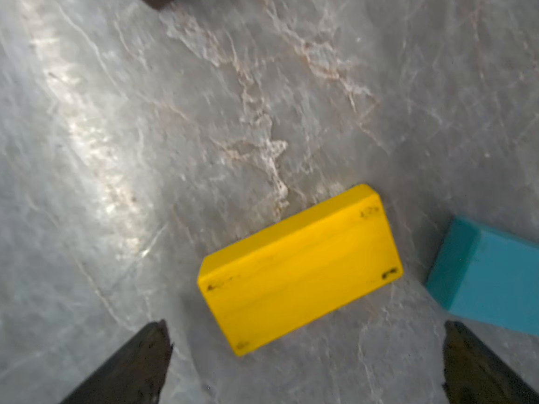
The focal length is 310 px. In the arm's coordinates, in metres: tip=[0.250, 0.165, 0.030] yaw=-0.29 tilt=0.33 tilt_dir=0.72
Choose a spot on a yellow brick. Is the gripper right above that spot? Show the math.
Yellow brick: at (298, 270)
Spot straight below the gripper: (297, 334)
Gap right in the picture: about 0.000 m
Gap up in the picture: about 0.021 m
Picture right, in the arm's axes = (cos(yaw), sin(yaw)) = (cos(-0.29), sin(-0.29)) = (0.958, -0.286)
Picture up, in the arm's axes = (-sin(yaw), cos(yaw)) = (0.286, 0.958)
Move = gap right * picture right + gap up * picture up = 0.000 * (0.958, -0.286) + 0.021 * (0.286, 0.958) = (0.006, 0.020) m
Goal = tip + move = (0.250, 0.165) + (0.006, 0.020) = (0.256, 0.185) m
Length of the move = sqrt(0.006^2 + 0.020^2) = 0.021 m
Lined up (within 0.02 m)? 0.021 >= 0.02, so no
